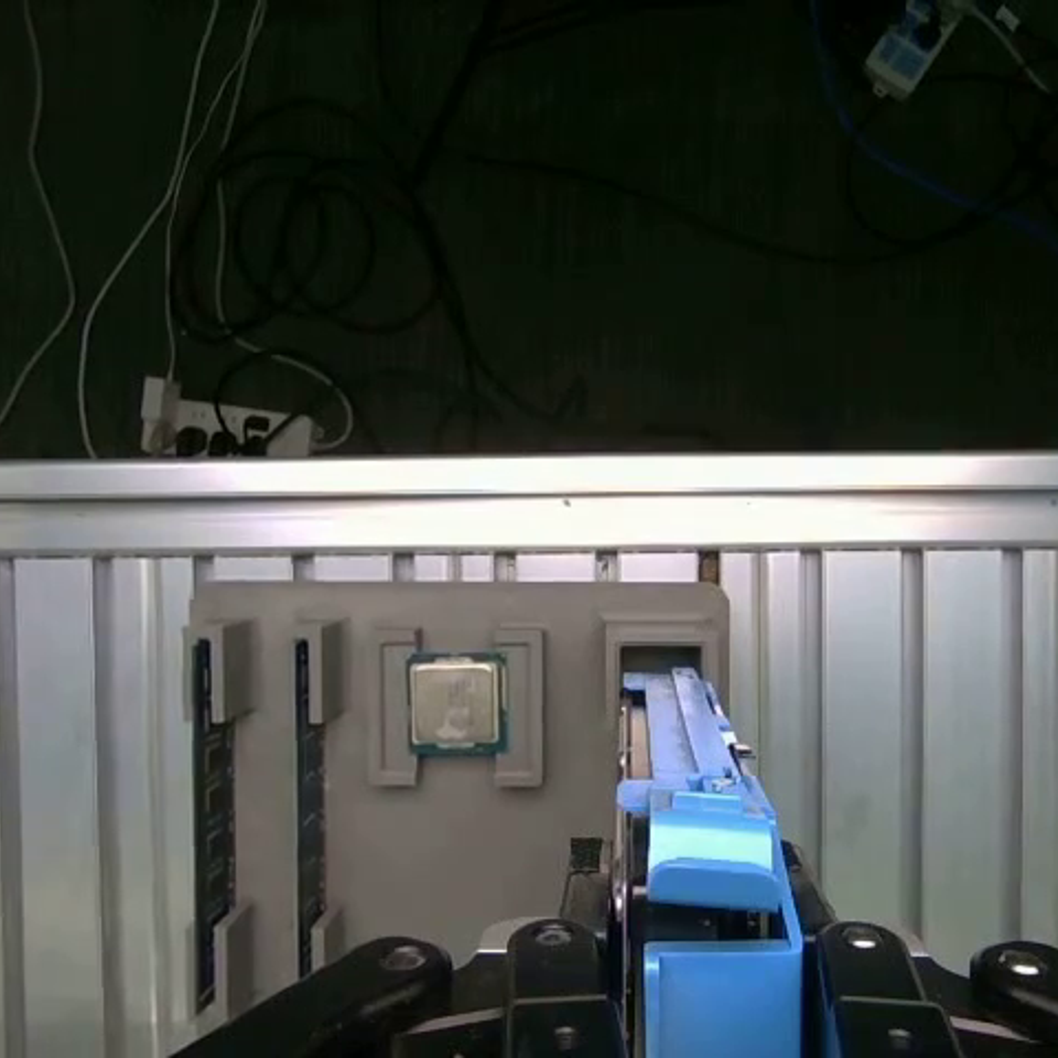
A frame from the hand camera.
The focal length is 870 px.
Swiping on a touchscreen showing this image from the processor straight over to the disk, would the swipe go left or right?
right
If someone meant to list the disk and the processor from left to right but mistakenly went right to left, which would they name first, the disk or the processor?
the disk
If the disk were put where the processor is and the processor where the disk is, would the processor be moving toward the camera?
yes
